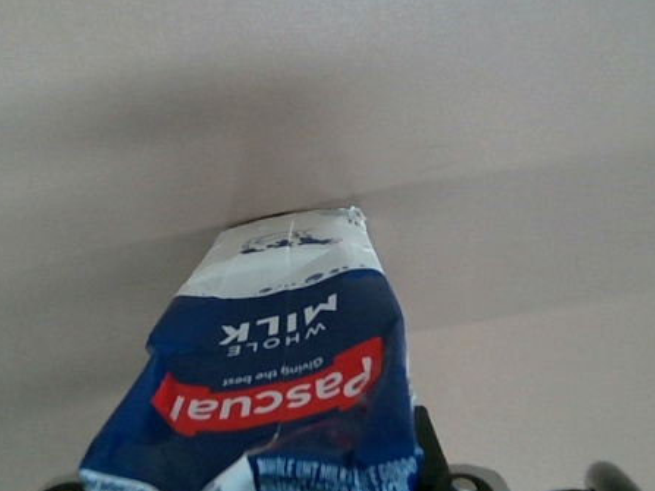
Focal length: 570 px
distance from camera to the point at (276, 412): 115 millimeters
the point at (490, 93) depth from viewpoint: 259 millimeters
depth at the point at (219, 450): 107 millimeters
